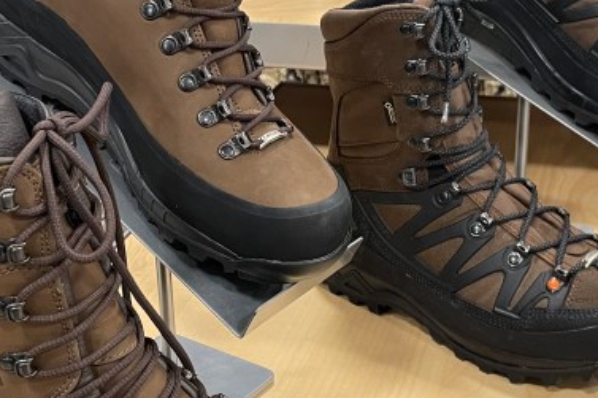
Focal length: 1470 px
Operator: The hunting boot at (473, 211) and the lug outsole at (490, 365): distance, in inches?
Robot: Roughly 4.7 in.
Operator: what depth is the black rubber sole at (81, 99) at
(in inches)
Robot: Roughly 40.5 in.
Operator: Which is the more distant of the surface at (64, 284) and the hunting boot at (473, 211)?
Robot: The hunting boot at (473, 211).
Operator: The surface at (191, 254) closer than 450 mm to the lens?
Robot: No.
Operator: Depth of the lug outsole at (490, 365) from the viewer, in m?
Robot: Roughly 1.131 m.
